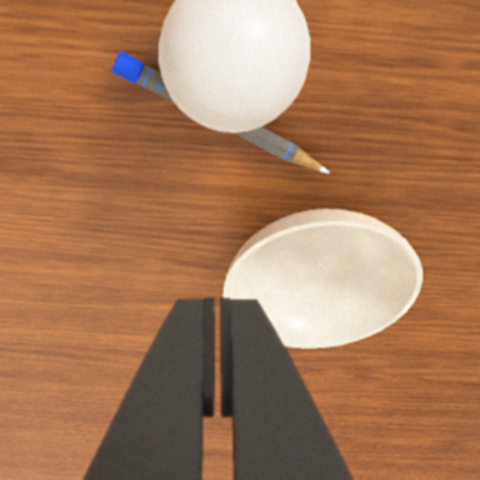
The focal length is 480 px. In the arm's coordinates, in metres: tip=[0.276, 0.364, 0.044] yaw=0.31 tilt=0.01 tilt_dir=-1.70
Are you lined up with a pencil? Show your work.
Pencil: at (258, 136)
Spot straight below the gripper: (217, 72)
Error right in the image ~ 0.021 m
Error up in the image ~ -0.059 m
Image right, in the arm's axes = (cos(yaw), sin(yaw)) = (cos(0.31), sin(0.31)) = (0.952, 0.305)
Image up, in the arm's axes = (-sin(yaw), cos(yaw)) = (-0.305, 0.952)
Move = error right * image right + error up * image up = 0.021 * (0.952, 0.305) + (-0.059) * (-0.305, 0.952) = (0.038, -0.050) m
Goal = tip + move = (0.276, 0.364) + (0.038, -0.050) = (0.314, 0.314) m
Length of the move = sqrt(0.038**2 + (-0.050)**2) = 0.063 m
Lined up (within 0.02 m)? 0.063 >= 0.02, so no
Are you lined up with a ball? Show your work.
Ball: at (234, 60)
Spot straight below the gripper: (217, 72)
Error right in the image ~ 0.005 m
Error up in the image ~ 0.004 m
Image right, in the arm's axes = (cos(yaw), sin(yaw)) = (cos(0.31), sin(0.31)) = (0.952, 0.305)
Image up, in the arm's axes = (-sin(yaw), cos(yaw)) = (-0.305, 0.952)
Move = error right * image right + error up * image up = 0.005 * (0.952, 0.305) + 0.004 * (-0.305, 0.952) = (0.004, 0.005) m
Goal = tip + move = (0.276, 0.364) + (0.004, 0.005) = (0.280, 0.369) m
Length of the move = sqrt(0.004**2 + 0.005**2) = 0.006 m
Lined up (within 0.02 m)? 0.006 < 0.02, so yes
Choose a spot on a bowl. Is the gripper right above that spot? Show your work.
Bowl: at (326, 276)
Spot straight below the gripper: (217, 72)
Error right in the image ~ 0.076 m
Error up in the image ~ -0.176 m
Image right, in the arm's axes = (cos(yaw), sin(yaw)) = (cos(0.31), sin(0.31)) = (0.952, 0.305)
Image up, in the arm's axes = (-sin(yaw), cos(yaw)) = (-0.305, 0.952)
Move = error right * image right + error up * image up = 0.076 * (0.952, 0.305) + (-0.176) * (-0.305, 0.952) = (0.126, -0.144) m
Goal = tip + move = (0.276, 0.364) + (0.126, -0.144) = (0.402, 0.220) m
Length of the move = sqrt(0.126**2 + (-0.144)**2) = 0.191 m
Lined up (within 0.02 m)? 0.191 >= 0.02, so no
